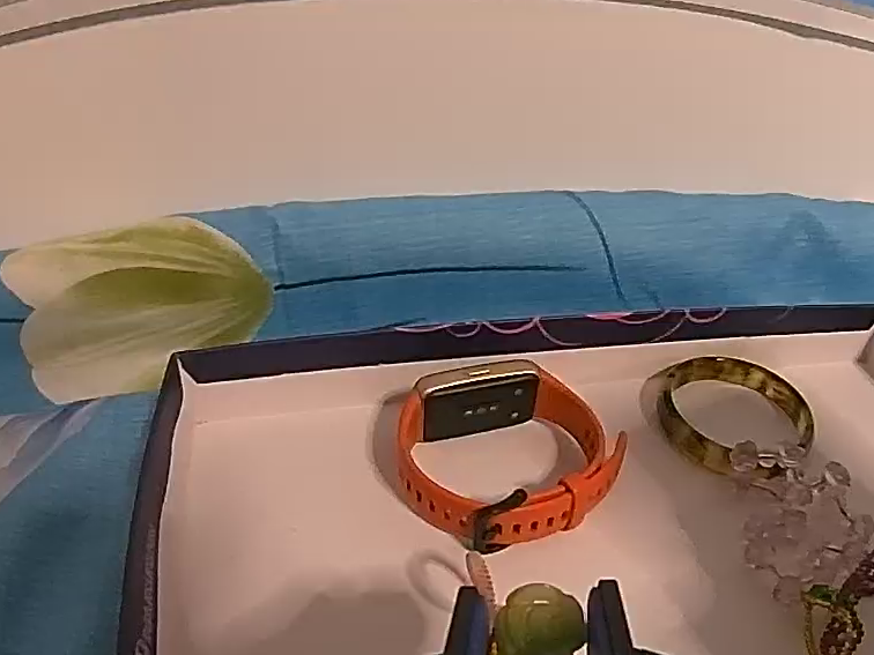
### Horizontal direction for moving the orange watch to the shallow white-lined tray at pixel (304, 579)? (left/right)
left

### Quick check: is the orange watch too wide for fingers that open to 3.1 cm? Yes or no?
yes

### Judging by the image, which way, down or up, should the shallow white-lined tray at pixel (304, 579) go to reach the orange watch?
up

